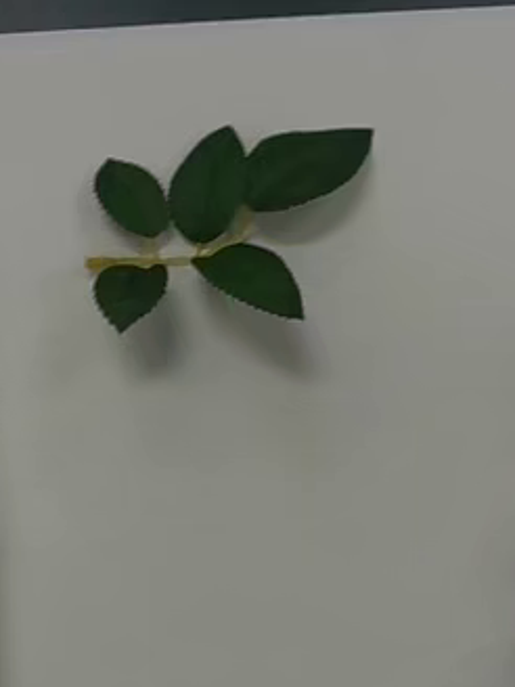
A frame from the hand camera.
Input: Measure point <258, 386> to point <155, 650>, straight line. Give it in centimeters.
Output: ~11.0 centimeters.
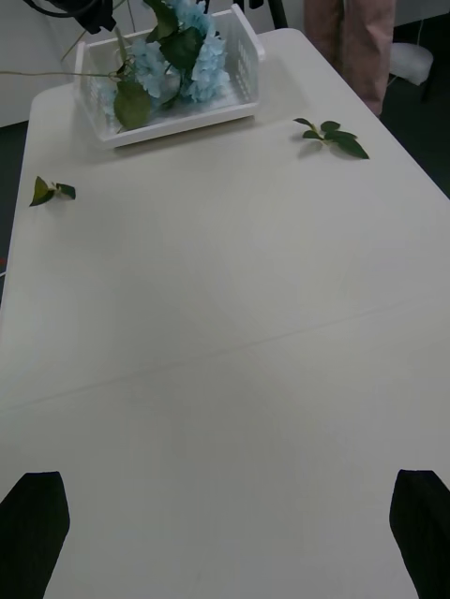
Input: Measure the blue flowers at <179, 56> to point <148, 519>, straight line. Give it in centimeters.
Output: ~78.6 centimeters.
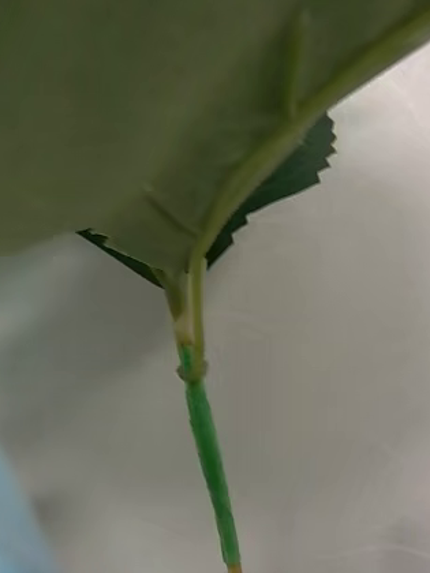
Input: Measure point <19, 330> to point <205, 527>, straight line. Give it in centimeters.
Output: ~7.2 centimeters.
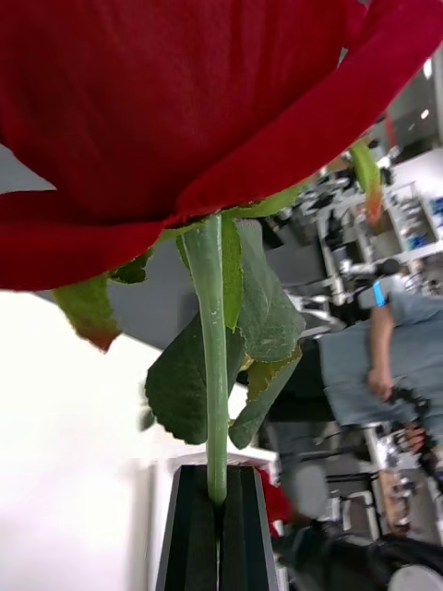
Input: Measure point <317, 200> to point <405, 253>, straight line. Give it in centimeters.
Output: ~230.9 centimeters.
